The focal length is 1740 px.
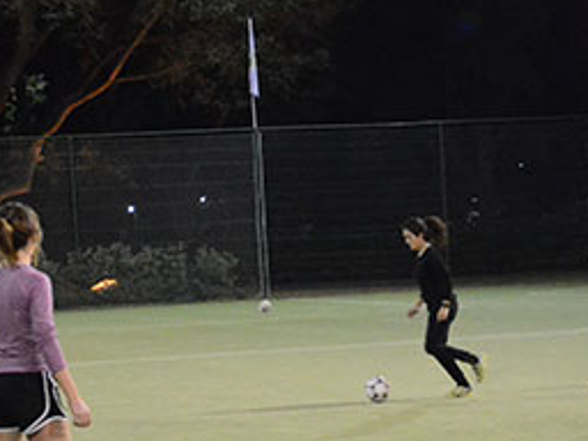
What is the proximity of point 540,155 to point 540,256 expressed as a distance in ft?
7.15

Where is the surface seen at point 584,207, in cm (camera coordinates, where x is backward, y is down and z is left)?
(-3767, -27, -629)

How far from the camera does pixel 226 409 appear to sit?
14803 millimetres

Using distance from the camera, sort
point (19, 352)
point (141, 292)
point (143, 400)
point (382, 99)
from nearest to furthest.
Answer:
point (19, 352), point (143, 400), point (141, 292), point (382, 99)

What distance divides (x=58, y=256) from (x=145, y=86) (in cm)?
644

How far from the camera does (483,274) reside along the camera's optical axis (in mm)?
37215

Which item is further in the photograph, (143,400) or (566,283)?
(566,283)

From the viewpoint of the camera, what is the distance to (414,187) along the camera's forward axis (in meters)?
35.8

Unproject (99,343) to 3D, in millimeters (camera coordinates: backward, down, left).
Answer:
(-23769, 1680, 2652)

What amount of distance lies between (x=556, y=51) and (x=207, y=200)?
2189 cm

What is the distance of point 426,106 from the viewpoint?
45.2 metres

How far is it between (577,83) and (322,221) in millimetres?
19982

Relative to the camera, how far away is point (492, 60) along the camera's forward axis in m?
46.5

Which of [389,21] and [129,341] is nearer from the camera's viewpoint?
[129,341]

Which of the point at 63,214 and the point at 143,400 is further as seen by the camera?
the point at 63,214

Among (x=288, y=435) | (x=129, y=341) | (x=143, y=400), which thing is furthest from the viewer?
(x=129, y=341)

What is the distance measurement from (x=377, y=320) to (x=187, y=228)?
890cm

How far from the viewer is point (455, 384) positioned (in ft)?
51.3

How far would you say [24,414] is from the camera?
753cm

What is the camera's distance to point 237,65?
35.5 m

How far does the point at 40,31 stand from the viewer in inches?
1412

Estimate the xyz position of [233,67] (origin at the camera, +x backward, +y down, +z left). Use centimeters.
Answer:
(-3544, -308, 123)

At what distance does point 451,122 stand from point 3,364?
29.1 metres
